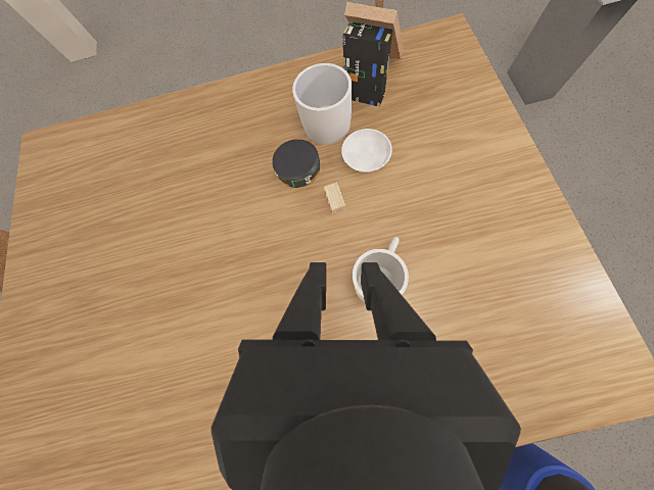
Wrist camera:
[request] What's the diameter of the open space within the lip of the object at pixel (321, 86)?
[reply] Roughly 4 inches
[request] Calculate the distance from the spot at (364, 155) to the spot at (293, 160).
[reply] Roughly 5 inches
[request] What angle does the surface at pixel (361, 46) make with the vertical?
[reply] Roughly 0 degrees
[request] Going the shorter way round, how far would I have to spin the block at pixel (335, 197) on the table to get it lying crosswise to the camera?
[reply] Roughly 73 degrees
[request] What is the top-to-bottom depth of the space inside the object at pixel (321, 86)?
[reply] Roughly 3 inches
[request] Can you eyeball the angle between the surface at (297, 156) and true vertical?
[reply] Roughly 90 degrees
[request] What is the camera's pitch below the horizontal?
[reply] Roughly 73 degrees
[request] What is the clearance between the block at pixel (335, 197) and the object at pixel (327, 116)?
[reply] Roughly 4 inches
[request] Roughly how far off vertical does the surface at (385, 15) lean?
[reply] Roughly 52 degrees
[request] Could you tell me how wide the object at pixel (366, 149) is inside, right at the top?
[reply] Roughly 3 inches
